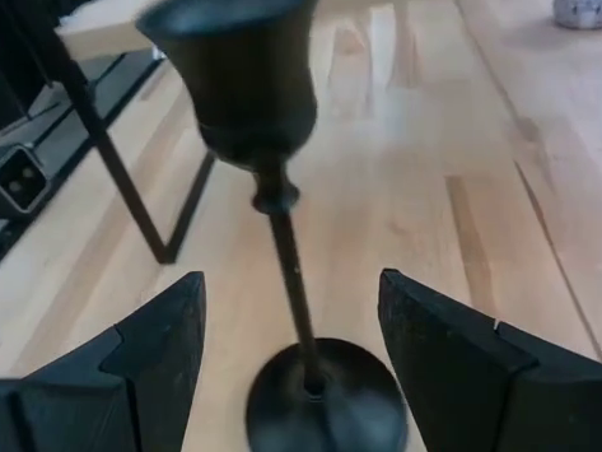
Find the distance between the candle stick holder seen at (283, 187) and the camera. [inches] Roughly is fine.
Roughly 4 in.
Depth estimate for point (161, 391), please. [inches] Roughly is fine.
Somewhere near 3 in.
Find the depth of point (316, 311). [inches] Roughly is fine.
9 in.
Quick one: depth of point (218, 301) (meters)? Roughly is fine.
0.23 m from the camera.
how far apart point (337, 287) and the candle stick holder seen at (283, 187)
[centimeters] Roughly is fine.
About 15 cm.
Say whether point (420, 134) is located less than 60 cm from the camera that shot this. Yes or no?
Yes
